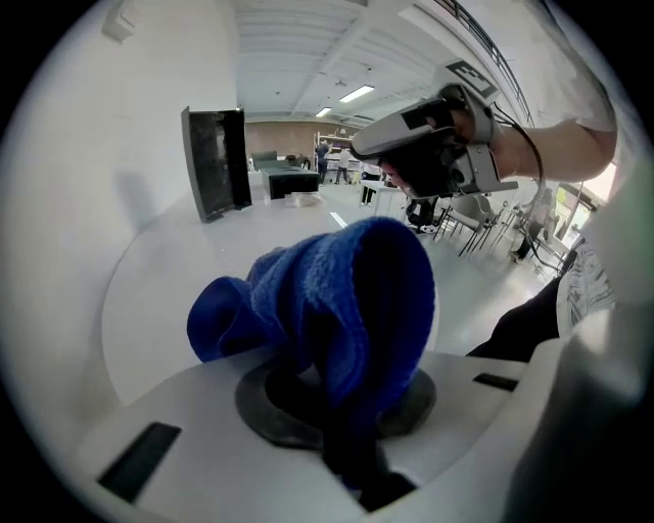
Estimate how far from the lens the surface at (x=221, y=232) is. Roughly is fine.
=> 26 cm
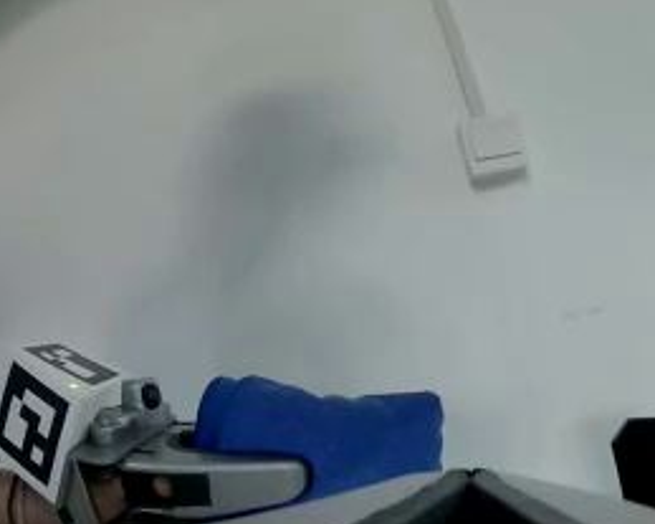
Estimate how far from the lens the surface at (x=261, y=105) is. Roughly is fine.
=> 62 cm
